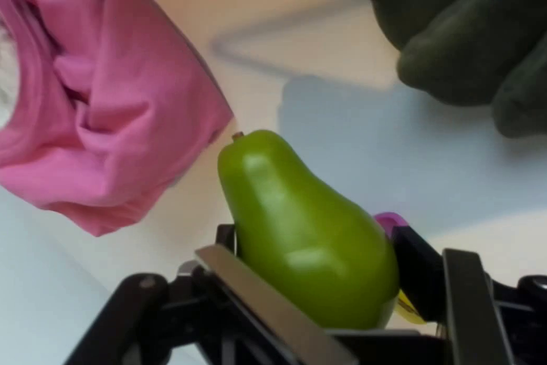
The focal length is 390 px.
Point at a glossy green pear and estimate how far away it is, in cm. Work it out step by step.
Position in the image: (283, 199)
Endpoints: (217, 160), (391, 312)
Apparent span = sqrt((391 - 217)^2 + (312 - 160)^2) = 231 px
Actual span: about 8.9 cm
Distance = focal length * actual span / apparent span = 390 * 8.9 / 231 = 15.0 cm
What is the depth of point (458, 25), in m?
0.148
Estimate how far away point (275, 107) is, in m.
0.251
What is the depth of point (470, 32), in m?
0.147
